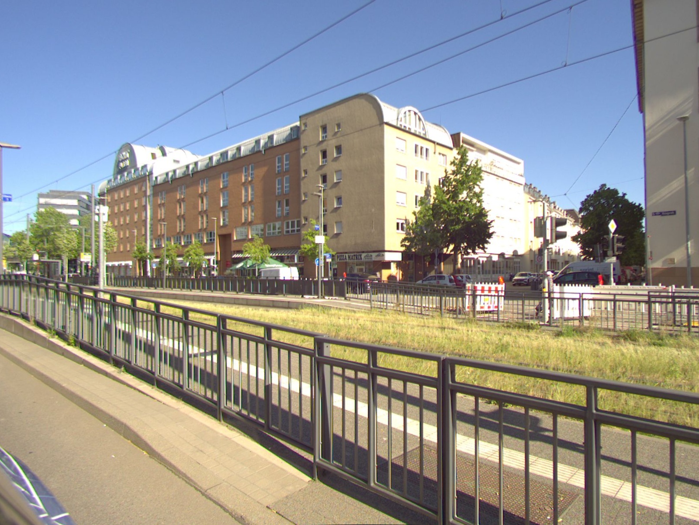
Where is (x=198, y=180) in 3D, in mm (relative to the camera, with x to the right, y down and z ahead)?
(-24082, -12763, 70953)

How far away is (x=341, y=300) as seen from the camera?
61.4 feet

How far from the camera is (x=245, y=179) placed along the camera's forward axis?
61.7 meters

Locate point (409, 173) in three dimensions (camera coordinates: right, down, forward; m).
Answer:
(6.30, -9.16, 45.80)

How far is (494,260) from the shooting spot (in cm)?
6284

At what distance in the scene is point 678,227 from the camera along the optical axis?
19561 millimetres

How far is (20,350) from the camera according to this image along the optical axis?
7946 millimetres

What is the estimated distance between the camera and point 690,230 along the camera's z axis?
19206mm

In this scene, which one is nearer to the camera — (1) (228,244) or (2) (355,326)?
(2) (355,326)

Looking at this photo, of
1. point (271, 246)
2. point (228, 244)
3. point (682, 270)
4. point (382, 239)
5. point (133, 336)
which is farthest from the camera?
point (228, 244)

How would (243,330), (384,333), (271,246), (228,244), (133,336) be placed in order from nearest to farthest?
(133,336), (384,333), (243,330), (271,246), (228,244)

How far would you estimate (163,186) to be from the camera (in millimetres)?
80138

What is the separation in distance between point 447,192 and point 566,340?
38.5 m

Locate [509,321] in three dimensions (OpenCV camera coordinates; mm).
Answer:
(4248, 1536, 11418)

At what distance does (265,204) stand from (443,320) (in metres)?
48.3

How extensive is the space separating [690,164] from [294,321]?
63.1 feet

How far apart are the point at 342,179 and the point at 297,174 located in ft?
28.6

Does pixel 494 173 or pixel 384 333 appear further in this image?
pixel 494 173

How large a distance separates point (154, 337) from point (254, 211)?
175 feet

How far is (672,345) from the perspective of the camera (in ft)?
26.9

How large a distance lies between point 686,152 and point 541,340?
16570 mm

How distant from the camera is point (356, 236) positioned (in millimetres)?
45389

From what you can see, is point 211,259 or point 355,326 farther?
point 211,259
